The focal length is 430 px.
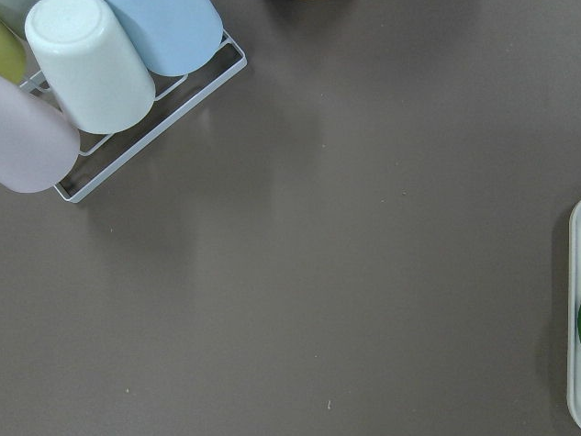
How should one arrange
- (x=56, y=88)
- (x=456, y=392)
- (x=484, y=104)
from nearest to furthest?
(x=56, y=88) → (x=456, y=392) → (x=484, y=104)

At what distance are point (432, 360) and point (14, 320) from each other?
399mm

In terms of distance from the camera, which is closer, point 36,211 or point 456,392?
point 456,392

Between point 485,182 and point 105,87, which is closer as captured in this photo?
point 105,87

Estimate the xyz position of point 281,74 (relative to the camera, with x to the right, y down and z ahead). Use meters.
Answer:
(-0.009, -0.144, 0.430)

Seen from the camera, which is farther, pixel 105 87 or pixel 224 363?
pixel 224 363

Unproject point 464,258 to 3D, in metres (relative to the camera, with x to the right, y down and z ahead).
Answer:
(0.162, 0.037, 0.395)

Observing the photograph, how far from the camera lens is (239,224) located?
412 mm

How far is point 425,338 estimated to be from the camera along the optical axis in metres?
0.388

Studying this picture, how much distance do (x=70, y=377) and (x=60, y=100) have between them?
256mm

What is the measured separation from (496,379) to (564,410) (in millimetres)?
64

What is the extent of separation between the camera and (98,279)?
0.414m

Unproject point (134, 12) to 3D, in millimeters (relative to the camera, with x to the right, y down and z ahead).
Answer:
(-107, -141, 294)

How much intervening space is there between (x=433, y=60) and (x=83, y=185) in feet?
1.210

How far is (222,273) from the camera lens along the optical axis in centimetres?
40.7

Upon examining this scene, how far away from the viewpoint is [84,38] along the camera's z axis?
10.81 inches

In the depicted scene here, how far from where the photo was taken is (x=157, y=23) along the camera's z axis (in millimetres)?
303

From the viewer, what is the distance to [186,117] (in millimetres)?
430

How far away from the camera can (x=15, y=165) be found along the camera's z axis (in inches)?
12.27

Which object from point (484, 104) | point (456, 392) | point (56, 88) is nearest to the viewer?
point (56, 88)

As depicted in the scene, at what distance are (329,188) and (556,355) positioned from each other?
25.4 cm

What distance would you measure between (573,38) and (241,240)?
1.248ft

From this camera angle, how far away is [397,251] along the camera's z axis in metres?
0.400
